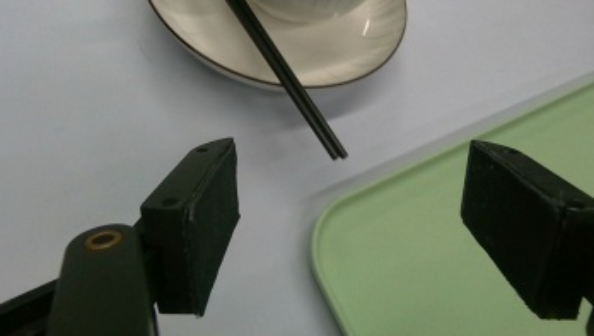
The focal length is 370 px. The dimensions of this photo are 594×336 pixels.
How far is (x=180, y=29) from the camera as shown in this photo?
23.0 centimetres

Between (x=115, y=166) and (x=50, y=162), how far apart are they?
1.21 inches

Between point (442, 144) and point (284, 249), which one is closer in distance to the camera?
point (284, 249)

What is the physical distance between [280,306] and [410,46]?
222mm

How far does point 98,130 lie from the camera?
20.9cm

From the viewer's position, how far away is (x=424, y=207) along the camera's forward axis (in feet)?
0.765

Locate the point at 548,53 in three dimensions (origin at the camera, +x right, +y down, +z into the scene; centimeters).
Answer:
(24.1, -10.9, 33.8)

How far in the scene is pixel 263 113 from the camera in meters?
0.238

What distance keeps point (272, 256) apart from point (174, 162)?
0.248ft

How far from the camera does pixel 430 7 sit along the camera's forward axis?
0.323 m

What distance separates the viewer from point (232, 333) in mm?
185

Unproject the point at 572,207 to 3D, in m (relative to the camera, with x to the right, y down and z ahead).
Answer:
(0.052, 0.007, 0.068)

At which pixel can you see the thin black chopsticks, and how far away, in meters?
(273, 50), 0.214 meters

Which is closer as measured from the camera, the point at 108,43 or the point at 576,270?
the point at 576,270

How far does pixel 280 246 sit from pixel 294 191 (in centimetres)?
3.4

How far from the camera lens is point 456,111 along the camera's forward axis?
28.0 centimetres

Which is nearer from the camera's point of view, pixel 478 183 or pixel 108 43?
pixel 478 183

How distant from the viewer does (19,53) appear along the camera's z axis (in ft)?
0.712
